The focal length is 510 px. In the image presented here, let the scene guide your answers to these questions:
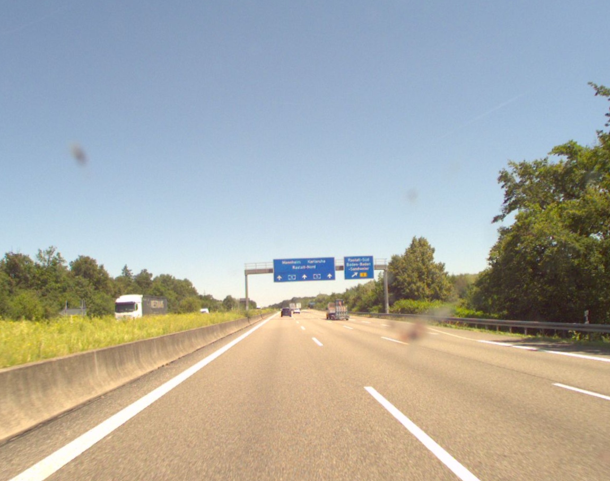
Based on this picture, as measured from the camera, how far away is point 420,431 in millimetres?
6432

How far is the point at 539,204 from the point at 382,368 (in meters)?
33.9

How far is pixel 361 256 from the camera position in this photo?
7749 cm

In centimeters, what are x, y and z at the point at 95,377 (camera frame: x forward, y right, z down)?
(893, -379, 247)

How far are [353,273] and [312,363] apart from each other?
208 ft

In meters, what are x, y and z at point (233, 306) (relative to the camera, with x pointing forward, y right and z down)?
(47.68, -6.79, 6.29)

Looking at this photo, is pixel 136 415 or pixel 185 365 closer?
pixel 136 415

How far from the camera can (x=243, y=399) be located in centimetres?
847

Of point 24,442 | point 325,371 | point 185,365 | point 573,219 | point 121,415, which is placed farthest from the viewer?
point 573,219

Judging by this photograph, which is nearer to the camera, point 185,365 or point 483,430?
point 483,430

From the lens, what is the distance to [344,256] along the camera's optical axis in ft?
210

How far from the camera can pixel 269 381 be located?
34.7 feet

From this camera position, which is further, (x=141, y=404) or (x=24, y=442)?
(x=141, y=404)

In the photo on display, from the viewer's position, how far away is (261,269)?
77.0 metres

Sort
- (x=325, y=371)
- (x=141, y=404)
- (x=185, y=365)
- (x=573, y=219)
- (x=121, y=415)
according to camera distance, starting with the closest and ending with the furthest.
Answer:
(x=121, y=415), (x=141, y=404), (x=325, y=371), (x=185, y=365), (x=573, y=219)

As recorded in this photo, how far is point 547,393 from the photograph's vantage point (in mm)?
8770

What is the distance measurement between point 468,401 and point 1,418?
6.68 metres

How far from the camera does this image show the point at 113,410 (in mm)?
7531

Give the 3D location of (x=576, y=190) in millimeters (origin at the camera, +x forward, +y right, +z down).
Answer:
(40228, 20349, -3475)

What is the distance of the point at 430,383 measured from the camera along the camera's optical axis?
33.6 ft

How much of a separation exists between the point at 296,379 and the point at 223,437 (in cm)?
514

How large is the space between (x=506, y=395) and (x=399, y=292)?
72.3m

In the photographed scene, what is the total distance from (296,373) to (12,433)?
7.13m
